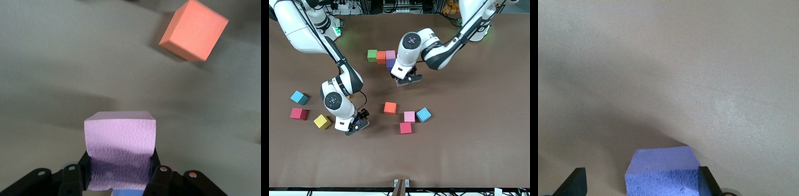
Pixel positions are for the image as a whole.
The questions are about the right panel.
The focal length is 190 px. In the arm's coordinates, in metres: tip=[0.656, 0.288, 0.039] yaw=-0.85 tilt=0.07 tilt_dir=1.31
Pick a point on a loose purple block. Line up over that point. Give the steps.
Loose purple block: at (664, 181)
Where the gripper would land: (642, 170)
Error right in the picture ≈ 0.018 m
Error up in the picture ≈ -0.001 m
Picture right, in the arm's axes = (cos(yaw), sin(yaw)) = (cos(-0.85), sin(-0.85)) = (0.660, -0.751)
Picture up, in the arm's axes = (-sin(yaw), cos(yaw)) = (0.751, 0.660)
Move = error right · picture right + error up · picture up = 0.018 · (0.660, -0.751) + (-0.001) · (0.751, 0.660) = (0.011, -0.014) m
Goal = tip + move = (0.656, 0.288) + (0.011, -0.014) = (0.667, 0.274) m
Length of the move = √(0.011² + (-0.014)²) = 0.018 m
Lined up already (within 0.02 m)? 0.018 < 0.02, so yes
